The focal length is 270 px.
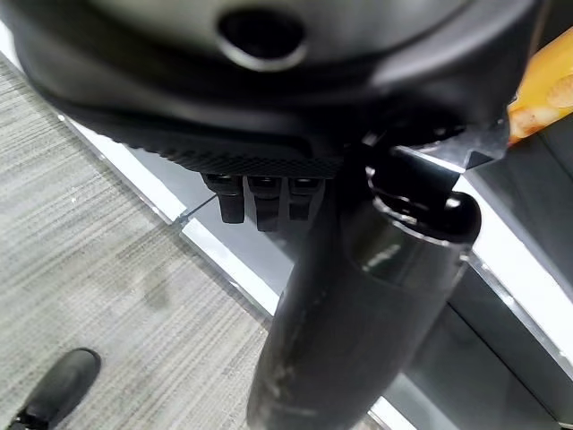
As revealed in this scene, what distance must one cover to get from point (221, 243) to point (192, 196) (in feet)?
0.32

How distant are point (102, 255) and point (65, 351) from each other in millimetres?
170

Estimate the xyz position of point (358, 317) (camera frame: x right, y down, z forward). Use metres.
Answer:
(0.017, 0.026, 0.075)

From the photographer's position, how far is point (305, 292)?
84 mm

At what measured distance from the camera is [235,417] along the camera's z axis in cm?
53.9

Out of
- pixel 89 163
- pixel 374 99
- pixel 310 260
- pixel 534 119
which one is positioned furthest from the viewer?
pixel 89 163

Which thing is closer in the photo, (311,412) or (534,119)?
(311,412)

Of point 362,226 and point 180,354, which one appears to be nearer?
point 362,226

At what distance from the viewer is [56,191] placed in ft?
1.70

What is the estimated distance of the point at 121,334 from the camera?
0.50 m

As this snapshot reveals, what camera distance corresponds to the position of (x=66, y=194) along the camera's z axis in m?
0.52

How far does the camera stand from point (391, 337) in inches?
2.97

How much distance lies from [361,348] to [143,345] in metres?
0.56

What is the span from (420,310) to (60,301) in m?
0.62

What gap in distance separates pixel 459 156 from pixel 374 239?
0.03m

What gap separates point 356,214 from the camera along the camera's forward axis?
6.9cm

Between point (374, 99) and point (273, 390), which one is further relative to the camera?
point (273, 390)

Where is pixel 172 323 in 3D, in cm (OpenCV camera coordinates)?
(-25.1, 19.5, 53.7)

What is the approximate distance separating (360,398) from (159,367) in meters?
0.55

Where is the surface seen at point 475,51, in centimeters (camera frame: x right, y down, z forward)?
(3.0, -3.0, 4.6)

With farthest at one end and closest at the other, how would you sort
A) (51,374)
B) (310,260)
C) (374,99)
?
(51,374) > (310,260) > (374,99)

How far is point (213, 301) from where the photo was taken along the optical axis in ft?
1.90

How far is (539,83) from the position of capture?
0.23 metres
